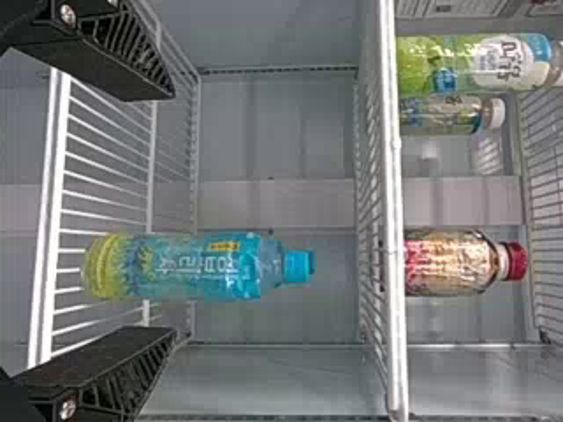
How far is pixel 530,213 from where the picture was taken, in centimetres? That's 59.0 cm.
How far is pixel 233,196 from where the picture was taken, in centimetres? That's 67.1 cm.
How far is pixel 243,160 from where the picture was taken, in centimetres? That's 69.6 cm.
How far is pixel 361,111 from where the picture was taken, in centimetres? That's 61.8 cm.
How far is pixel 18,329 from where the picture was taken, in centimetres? That's 68.3 cm.
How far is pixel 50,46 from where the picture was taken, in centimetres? That's 13.1 cm.
